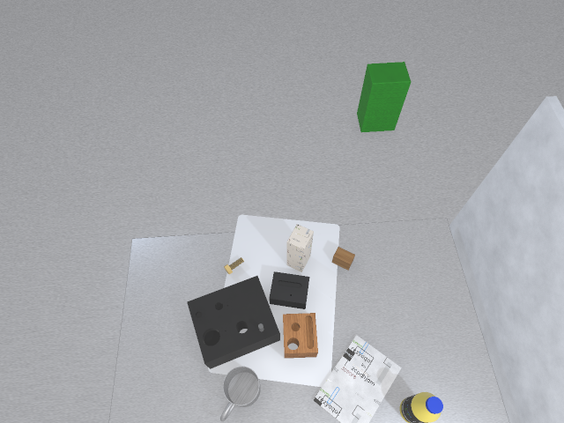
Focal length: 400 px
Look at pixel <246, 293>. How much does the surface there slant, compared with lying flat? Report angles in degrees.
Approx. 0°
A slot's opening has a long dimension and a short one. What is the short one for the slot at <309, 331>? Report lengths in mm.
Approx. 16 millimeters
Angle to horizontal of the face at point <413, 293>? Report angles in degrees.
Approx. 0°
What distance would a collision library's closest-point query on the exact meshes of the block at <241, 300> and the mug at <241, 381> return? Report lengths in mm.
Approx. 33 millimeters
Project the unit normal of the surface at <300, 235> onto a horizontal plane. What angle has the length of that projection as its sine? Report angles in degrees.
Approx. 0°
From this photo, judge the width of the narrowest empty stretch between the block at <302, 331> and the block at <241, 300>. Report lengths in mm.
Approx. 8 millimeters
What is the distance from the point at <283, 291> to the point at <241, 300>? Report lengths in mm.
Approx. 111 millimeters
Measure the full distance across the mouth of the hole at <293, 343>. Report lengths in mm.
Approx. 28 millimeters
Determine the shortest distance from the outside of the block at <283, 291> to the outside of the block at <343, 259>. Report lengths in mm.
Approx. 87 millimeters
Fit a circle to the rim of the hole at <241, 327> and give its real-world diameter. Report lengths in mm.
Approx. 29 millimeters
